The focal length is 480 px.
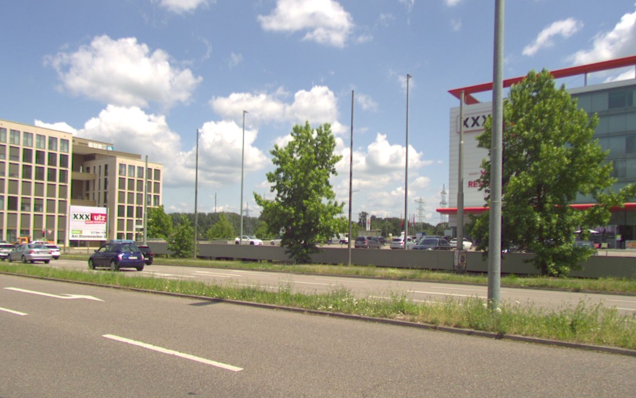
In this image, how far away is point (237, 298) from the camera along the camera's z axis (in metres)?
10.5

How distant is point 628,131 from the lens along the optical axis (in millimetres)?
73167

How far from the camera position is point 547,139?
24.3 m

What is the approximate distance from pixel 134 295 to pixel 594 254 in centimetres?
2271

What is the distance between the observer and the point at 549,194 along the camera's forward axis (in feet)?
77.6

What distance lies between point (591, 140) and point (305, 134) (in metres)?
18.5

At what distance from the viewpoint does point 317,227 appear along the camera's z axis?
33.7m

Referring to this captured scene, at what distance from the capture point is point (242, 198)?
46.4 meters

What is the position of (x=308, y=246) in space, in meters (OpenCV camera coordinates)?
(-0.71, 3.36, 34.22)

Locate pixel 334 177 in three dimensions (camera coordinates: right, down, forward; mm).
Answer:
(1202, -1576, 35689)

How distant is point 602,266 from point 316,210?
17.2 m

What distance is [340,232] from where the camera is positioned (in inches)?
1380

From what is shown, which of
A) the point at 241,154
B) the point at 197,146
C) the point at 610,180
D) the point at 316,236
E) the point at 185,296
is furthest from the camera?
the point at 241,154

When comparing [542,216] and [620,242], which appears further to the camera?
[620,242]

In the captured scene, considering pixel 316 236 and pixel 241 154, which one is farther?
pixel 241 154

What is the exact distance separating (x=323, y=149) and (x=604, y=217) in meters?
18.4

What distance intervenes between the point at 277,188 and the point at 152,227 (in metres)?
45.2

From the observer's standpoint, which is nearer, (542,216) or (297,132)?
(542,216)

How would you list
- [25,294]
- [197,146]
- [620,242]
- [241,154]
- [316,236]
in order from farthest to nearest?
[620,242], [241,154], [197,146], [316,236], [25,294]

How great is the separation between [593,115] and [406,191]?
14.4m

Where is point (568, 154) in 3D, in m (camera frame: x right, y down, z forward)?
(11.79, -2.03, 23.21)

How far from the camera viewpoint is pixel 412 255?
114 ft

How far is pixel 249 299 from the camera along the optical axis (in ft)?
33.9
